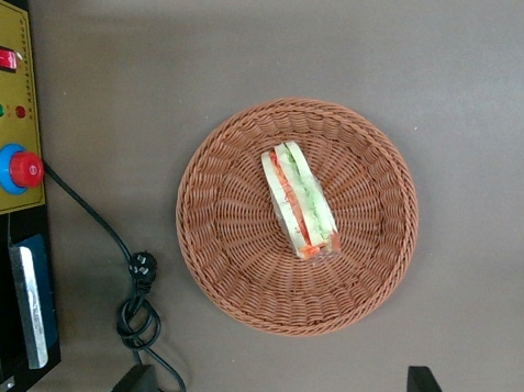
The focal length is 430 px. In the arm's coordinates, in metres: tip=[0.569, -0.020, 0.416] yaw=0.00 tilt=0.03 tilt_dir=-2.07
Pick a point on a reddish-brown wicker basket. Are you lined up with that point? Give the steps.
Reddish-brown wicker basket: at (227, 231)
Where the gripper would land: (307, 233)
Offset right in the image ≈ -0.110 m
Offset up in the image ≈ -0.017 m
Image right, in the arm's axes = (cos(yaw), sin(yaw)) = (cos(0.00), sin(0.00)) = (1.000, 0.000)
Image up, in the arm's axes = (-sin(yaw), cos(yaw)) = (0.000, 1.000)
Move = offset right × image right + offset up × image up = -0.110 × (1.000, 0.000) + (-0.017) × (0.000, 1.000) = (-0.110, -0.017) m
New position = tip + move = (0.569, -0.020) + (-0.110, -0.017) = (0.459, -0.037) m
Length of the move = √((-0.110)² + (-0.017)²) = 0.111 m
Lined up (within 0.02 m)? 0.111 ≥ 0.02, so no
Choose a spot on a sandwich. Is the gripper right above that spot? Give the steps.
Sandwich: at (299, 202)
Where the gripper would land: (307, 233)
Offset right in the image ≈ -0.010 m
Offset up in the image ≈ 0.030 m
Image right, in the arm's axes = (cos(yaw), sin(yaw)) = (cos(0.00), sin(0.00)) = (1.000, 0.000)
Image up, in the arm's axes = (-sin(yaw), cos(yaw)) = (0.000, 1.000)
Move = offset right × image right + offset up × image up = -0.010 × (1.000, 0.000) + 0.030 × (0.000, 1.000) = (-0.010, 0.030) m
New position = tip + move = (0.569, -0.020) + (-0.010, 0.030) = (0.559, 0.010) m
Length of the move = √((-0.010)² + 0.030²) = 0.032 m
Lined up (within 0.02 m)? 0.032 ≥ 0.02, so no
